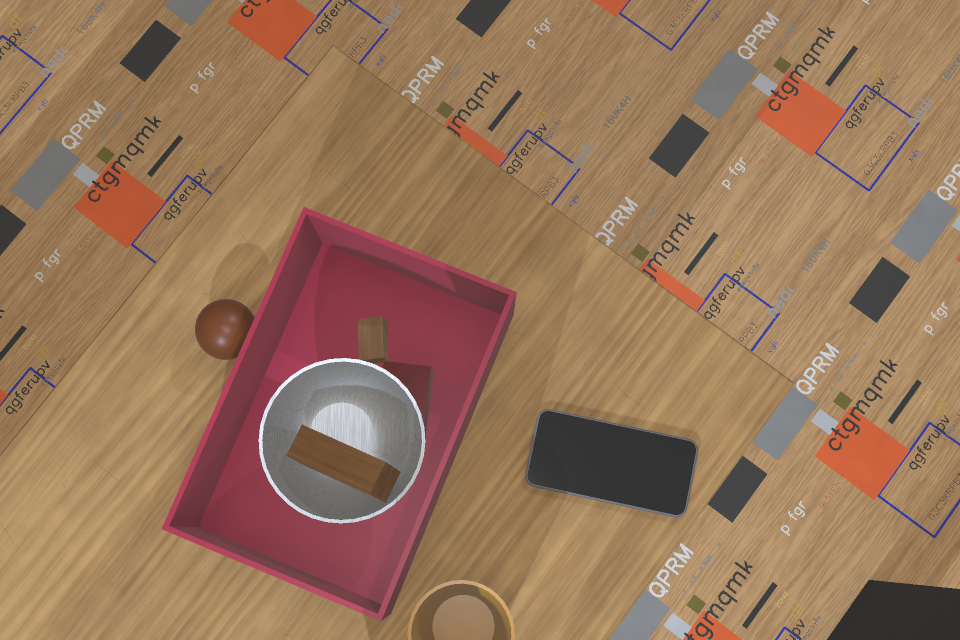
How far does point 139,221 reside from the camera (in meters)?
2.139

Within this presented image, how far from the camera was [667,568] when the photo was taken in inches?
80.64

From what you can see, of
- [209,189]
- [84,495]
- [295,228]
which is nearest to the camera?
[295,228]

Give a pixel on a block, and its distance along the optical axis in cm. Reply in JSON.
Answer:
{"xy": [373, 340], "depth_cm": 122.3}

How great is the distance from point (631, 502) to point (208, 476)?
38.5cm

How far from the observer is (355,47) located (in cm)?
218.4

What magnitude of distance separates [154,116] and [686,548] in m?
1.076

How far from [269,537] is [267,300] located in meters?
0.233

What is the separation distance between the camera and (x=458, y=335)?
1.280 metres

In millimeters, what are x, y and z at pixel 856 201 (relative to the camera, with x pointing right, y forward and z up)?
(594, 2138, 187)

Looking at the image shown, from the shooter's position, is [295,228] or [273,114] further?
[273,114]

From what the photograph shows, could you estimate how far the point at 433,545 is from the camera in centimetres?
125.2

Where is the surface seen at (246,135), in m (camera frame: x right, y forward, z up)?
(-0.372, 2.161, 0.294)

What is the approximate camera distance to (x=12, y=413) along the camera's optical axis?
2.091 metres

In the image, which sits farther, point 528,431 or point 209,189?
point 209,189

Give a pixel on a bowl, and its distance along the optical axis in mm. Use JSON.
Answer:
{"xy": [350, 419], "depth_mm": 1210}

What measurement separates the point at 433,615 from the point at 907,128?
1.307m

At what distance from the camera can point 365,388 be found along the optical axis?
120.2cm

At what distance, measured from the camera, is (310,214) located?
1179 millimetres
